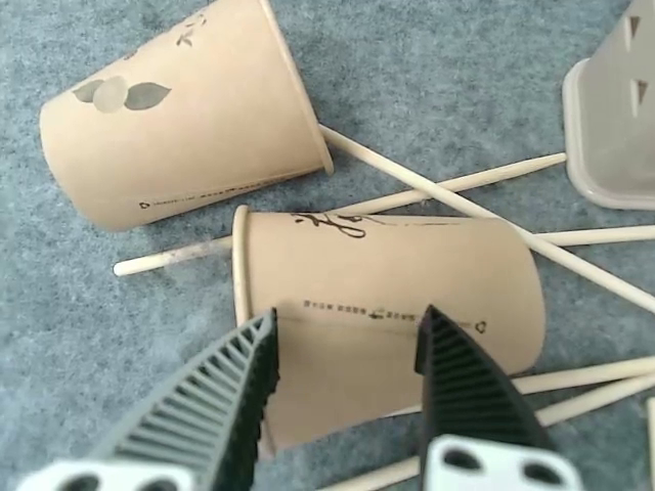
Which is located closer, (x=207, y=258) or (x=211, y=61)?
(x=211, y=61)

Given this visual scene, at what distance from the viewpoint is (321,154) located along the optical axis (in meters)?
0.161

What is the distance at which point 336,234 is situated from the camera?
144 millimetres

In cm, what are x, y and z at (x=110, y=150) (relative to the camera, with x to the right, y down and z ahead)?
(-7.1, -3.2, 15.3)

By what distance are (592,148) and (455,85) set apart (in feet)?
0.199

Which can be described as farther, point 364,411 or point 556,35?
point 556,35

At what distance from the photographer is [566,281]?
18.1 cm

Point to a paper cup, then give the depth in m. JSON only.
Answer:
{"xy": [398, 298], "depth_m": 0.137}

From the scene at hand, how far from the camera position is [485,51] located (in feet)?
0.666

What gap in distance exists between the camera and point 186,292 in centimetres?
18.1

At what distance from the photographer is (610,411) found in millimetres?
172

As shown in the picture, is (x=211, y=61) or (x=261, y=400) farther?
(x=211, y=61)

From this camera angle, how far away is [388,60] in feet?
0.665

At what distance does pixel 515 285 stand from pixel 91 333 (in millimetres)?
154

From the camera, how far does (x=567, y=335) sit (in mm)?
176

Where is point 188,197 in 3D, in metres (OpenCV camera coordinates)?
(-0.049, -0.017, 0.166)

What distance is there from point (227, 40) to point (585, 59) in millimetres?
150

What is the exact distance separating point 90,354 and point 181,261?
4.8 cm
